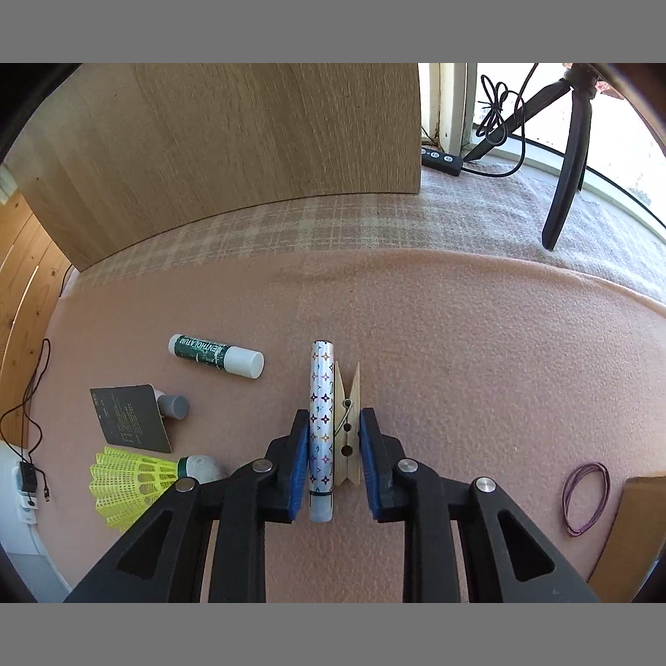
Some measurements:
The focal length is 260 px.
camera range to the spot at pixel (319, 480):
4in
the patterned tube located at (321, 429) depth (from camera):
4in
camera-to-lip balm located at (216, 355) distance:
5in
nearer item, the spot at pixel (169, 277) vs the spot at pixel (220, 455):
the spot at pixel (220, 455)
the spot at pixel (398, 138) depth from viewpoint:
5in
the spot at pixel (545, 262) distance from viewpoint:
5in
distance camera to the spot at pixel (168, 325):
7in
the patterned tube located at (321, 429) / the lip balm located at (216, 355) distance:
3in
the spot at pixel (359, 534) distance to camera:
4in
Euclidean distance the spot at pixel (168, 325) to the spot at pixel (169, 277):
2in
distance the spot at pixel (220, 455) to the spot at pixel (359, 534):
4in
